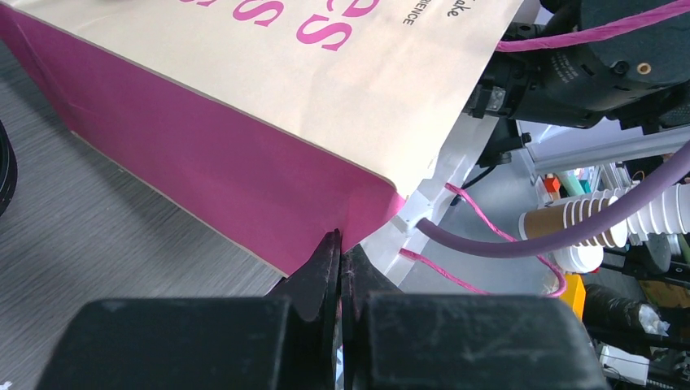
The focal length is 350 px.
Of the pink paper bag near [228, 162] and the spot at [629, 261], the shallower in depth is the pink paper bag near [228, 162].
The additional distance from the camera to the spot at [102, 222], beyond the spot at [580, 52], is 14 cm.
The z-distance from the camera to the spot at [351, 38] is 14 cm.
